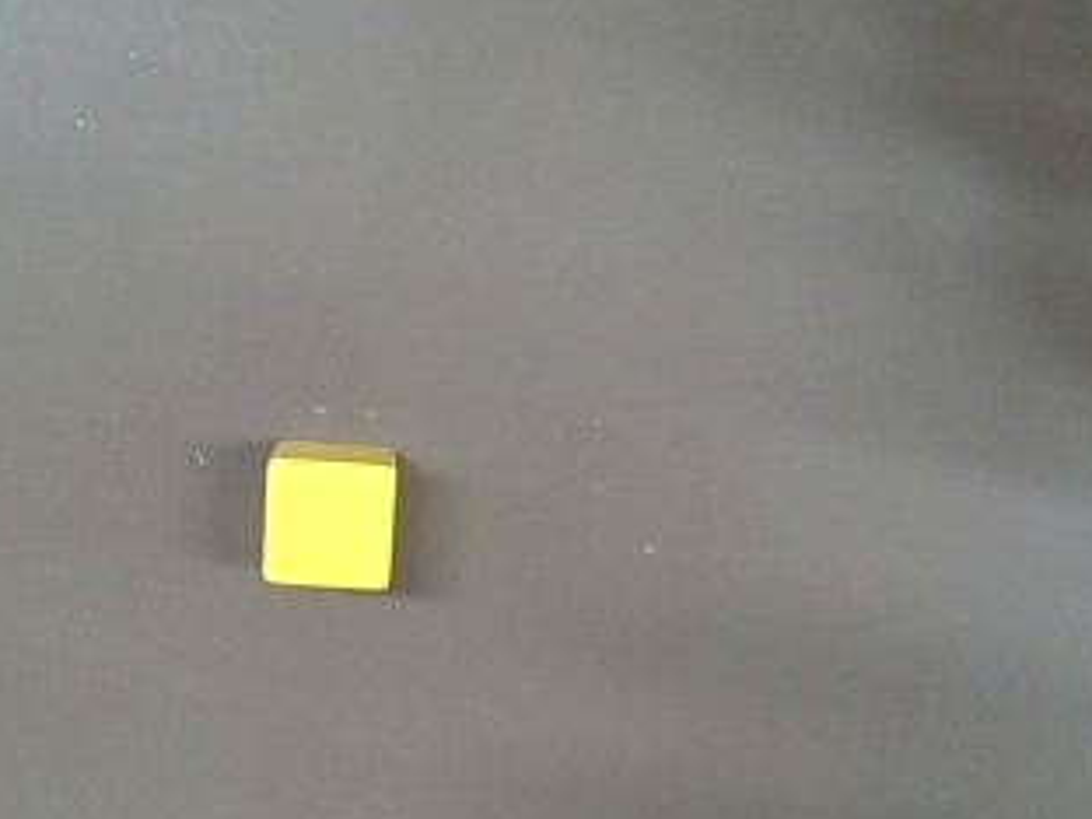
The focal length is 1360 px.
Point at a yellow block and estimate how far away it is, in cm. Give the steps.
Position in the image: (327, 512)
Edge pixels: (326, 584), (334, 444)
Size in the image = √((334 − 326)² + (584 − 444)²) = 140 px
Physical size ≈ 5.4 cm
Depth = focal length × physical size ÷ size in the image = 1360 × 5.4 ÷ 140 = 52.5 cm
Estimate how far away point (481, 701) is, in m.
0.588
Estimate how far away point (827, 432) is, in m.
0.563
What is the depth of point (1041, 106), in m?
0.536
